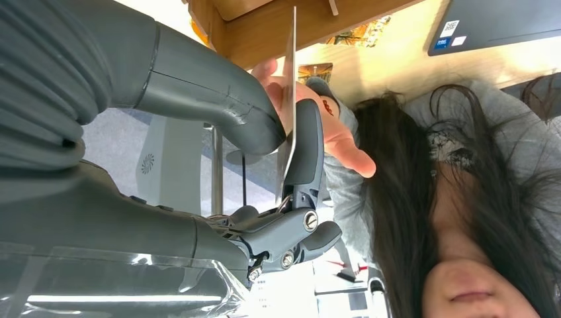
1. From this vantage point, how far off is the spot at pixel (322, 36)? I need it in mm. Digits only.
203
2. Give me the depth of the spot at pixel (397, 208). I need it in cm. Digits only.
43.0
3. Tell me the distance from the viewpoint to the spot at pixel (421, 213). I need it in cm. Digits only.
43.4
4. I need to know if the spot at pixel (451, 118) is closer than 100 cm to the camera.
yes
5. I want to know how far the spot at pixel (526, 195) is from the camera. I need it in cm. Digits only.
37.9
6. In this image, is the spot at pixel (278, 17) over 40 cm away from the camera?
no
